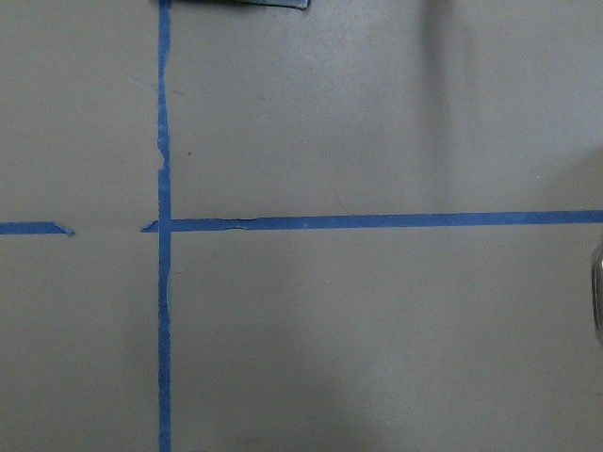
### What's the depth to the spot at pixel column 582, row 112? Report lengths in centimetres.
Close to 34.4cm.

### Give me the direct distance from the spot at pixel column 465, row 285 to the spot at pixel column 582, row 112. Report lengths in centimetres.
approx 16.6cm

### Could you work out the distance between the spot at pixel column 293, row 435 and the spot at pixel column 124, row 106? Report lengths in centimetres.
29.6cm

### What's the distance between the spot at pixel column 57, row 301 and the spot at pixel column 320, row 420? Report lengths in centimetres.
Close to 23.1cm.

